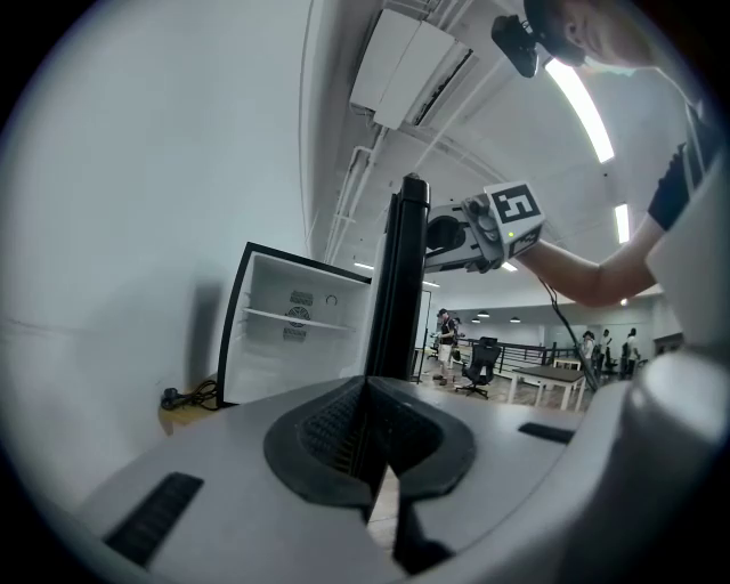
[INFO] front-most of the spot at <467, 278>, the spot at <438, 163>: The spot at <438, 163>
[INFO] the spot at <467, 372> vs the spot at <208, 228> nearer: The spot at <208, 228>
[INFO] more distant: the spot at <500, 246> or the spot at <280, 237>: The spot at <280, 237>
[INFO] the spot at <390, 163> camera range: 8.2 feet
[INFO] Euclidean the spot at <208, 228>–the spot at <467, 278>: 20.1 feet
